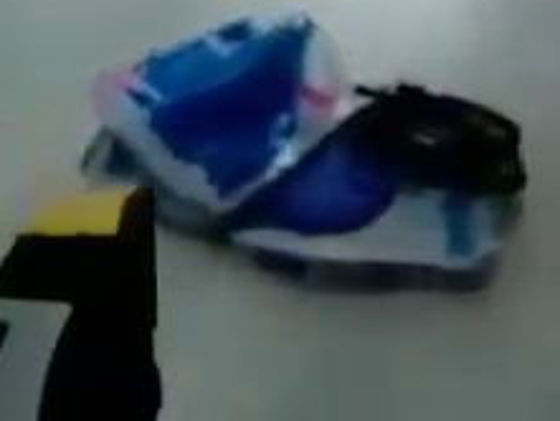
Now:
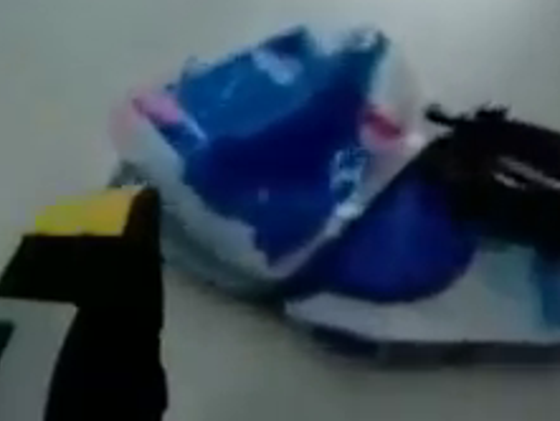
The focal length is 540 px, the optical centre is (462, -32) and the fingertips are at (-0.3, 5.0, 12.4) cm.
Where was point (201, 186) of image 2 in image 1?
[163, 135]
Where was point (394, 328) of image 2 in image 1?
[323, 250]
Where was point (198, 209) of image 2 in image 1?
[161, 155]
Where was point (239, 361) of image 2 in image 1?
[190, 285]
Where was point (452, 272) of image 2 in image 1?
[375, 211]
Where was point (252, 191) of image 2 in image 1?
[203, 141]
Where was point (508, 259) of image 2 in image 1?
[423, 200]
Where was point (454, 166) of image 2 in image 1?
[378, 128]
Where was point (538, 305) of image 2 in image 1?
[447, 235]
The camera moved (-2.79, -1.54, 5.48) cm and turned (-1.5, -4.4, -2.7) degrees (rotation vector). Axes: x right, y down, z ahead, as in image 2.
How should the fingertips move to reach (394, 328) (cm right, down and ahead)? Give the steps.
In image 1: (323, 250)
Lens distortion: too large to triangulate
Depth by eye ~ 17.3 cm
Right of the camera ~ -2.7 cm
Down from the camera ~ 13.9 cm
Offset = (right, down, depth) - fingertips = (-2.7, 13.9, 17.3) - (-0.3, 5.0, 12.4) = (-2.4, 8.9, 4.9) cm
Would the fingertips close on that exact spot? no
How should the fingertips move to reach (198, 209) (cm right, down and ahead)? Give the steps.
In image 1: (161, 155)
Lens distortion: too large to triangulate
Depth by eye ~ 16.5 cm
Right of the camera ~ -9.6 cm
Down from the camera ~ 8.8 cm
Offset = (right, down, depth) - fingertips = (-9.6, 8.8, 16.5) - (-0.3, 5.0, 12.4) = (-9.3, 3.8, 4.1) cm
Would the fingertips close on that exact spot? no
